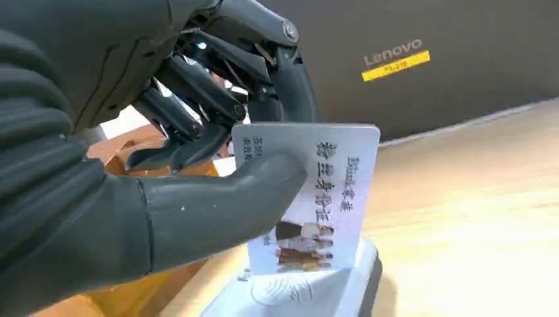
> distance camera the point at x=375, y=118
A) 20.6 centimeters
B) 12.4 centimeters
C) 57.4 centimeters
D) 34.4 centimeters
D)
